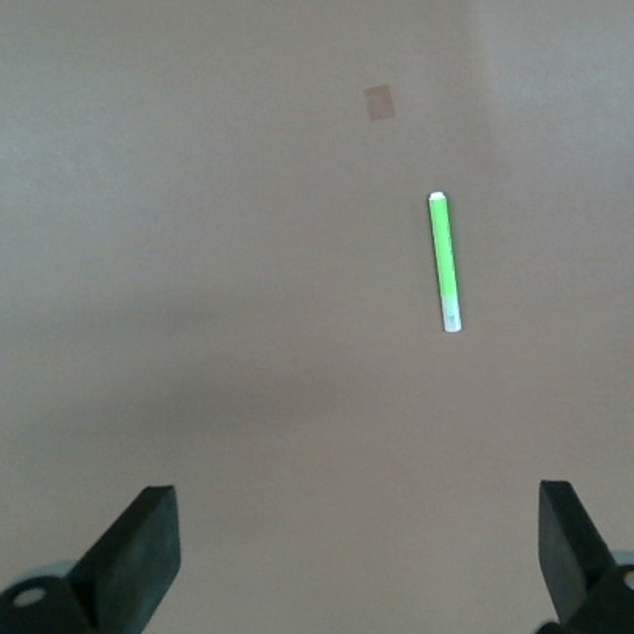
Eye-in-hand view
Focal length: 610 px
Input: vertical offset of the green pen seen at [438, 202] from the tool axis in the gripper's frame?
Output: up by 0.083 m
Input: Along the approach vector, what's the offset from the TCP to the green pen?
Output: 0.412 m
Input: State the lateral offset of the green pen with respect to the gripper tips.
Output: right by 0.045 m
